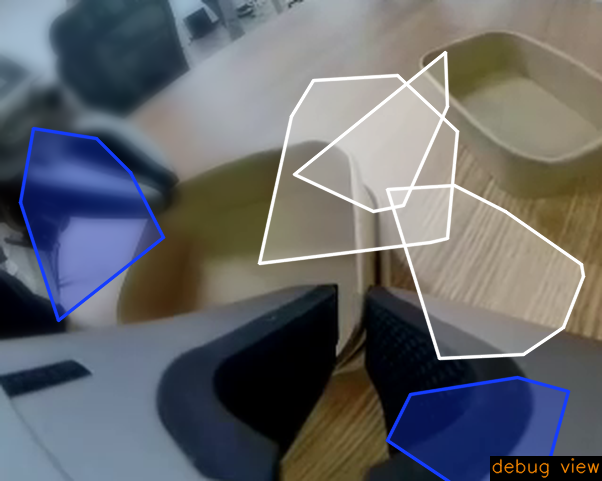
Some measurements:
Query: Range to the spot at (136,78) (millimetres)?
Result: 916 millimeters.
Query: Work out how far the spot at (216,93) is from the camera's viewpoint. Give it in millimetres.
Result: 461 millimeters.
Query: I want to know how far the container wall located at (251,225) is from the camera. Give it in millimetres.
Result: 192 millimeters.
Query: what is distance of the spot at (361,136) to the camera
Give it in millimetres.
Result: 256 millimeters.
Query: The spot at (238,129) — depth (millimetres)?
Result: 356 millimeters.
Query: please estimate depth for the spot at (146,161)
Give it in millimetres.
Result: 210 millimeters.
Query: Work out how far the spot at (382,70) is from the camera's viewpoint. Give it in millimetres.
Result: 301 millimeters.
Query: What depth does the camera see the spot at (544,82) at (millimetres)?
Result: 173 millimeters.
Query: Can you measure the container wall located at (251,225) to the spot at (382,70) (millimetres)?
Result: 262 millimeters.
